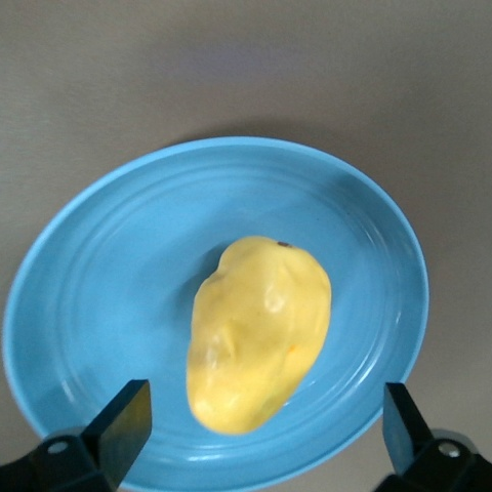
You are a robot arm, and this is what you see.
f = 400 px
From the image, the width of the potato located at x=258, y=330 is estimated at six centimetres.
